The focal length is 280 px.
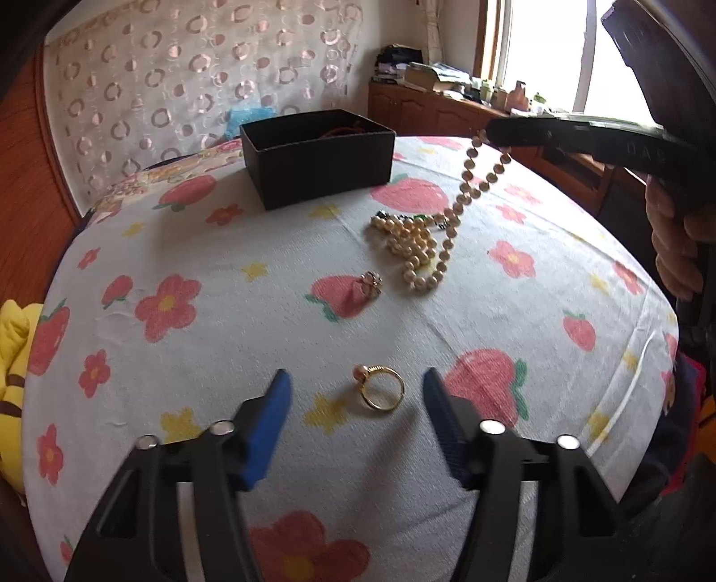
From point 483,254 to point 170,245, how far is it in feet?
0.858

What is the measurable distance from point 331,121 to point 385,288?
25.4 centimetres

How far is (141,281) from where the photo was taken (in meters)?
0.168

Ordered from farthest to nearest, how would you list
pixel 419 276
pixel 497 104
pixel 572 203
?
1. pixel 497 104
2. pixel 572 203
3. pixel 419 276

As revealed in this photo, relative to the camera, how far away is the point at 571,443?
0.190ft

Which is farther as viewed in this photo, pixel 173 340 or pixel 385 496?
pixel 173 340

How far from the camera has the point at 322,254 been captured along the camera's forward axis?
0.189 m

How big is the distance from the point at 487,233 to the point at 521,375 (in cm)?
13.3

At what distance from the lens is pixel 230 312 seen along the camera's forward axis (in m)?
0.154

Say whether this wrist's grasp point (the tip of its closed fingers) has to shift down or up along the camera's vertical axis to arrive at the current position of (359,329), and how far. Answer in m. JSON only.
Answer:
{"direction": "up", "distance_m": 0.021}

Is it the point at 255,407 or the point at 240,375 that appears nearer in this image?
the point at 255,407

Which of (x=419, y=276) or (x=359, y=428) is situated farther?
(x=419, y=276)

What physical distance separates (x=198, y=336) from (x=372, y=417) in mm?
108

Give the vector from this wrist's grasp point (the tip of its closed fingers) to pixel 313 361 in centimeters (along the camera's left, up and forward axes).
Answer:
(2.2, 0.6, 0.7)

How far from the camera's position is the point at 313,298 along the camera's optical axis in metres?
0.164

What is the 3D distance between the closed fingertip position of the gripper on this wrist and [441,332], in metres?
0.055

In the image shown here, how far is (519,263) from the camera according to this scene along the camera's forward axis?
0.641 feet

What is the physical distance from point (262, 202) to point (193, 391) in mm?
181

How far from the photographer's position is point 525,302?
6.65 inches

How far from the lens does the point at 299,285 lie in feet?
0.557

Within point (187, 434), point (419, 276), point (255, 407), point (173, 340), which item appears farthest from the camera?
point (419, 276)

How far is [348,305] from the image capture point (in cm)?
16.1

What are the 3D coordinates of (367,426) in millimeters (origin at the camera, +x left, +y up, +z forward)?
(-5, -55, 117)

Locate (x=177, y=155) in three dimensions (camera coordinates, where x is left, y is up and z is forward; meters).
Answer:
(1.309, 1.086, 1.467)

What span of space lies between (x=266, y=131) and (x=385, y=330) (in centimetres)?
27.3

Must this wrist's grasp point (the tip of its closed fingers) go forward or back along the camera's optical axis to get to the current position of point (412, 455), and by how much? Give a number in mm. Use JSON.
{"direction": "back", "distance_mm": 22}

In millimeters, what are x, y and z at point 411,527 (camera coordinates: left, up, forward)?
(-23, -94, 87)
